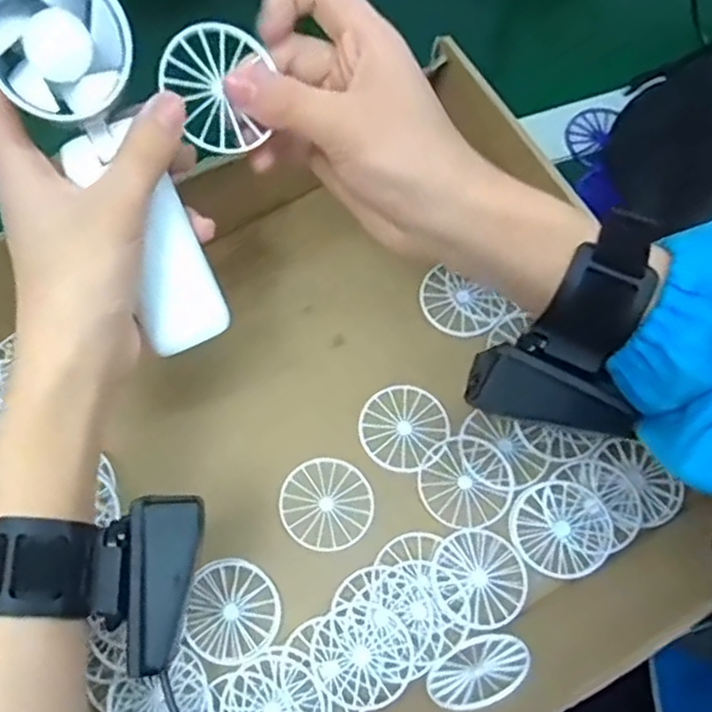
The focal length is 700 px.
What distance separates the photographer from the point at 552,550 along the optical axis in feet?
1.237

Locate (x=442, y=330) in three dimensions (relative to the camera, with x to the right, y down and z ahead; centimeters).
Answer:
(5.1, -1.5, 42.8)

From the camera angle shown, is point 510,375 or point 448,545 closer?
point 510,375

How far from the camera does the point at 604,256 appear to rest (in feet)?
0.985

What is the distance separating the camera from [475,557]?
0.371m

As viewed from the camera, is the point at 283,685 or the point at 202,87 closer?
the point at 202,87

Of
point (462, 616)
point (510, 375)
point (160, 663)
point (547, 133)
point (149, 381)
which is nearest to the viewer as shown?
point (160, 663)

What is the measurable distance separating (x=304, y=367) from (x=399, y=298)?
0.072 m

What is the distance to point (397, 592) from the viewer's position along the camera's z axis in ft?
1.179

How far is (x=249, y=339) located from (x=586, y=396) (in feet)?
0.652

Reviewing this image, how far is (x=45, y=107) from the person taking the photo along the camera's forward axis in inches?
10.60

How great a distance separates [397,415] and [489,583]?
0.104 meters

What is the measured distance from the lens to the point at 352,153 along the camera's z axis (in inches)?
11.58

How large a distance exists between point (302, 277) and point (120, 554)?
22.1cm

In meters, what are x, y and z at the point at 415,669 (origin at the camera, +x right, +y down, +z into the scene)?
(0.030, 0.158, 0.345)

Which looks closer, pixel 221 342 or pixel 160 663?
pixel 160 663

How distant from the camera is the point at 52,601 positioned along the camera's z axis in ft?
0.783

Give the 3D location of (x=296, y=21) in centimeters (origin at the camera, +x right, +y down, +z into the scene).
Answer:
(-2.6, -14.0, 30.7)

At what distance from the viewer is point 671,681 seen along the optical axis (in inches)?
19.04

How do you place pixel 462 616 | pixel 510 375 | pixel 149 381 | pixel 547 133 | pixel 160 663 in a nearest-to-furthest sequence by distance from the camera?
1. pixel 160 663
2. pixel 510 375
3. pixel 462 616
4. pixel 149 381
5. pixel 547 133

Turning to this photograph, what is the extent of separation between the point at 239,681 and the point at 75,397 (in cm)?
17.1

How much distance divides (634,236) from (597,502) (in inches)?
5.89

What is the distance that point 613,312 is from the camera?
11.96 inches
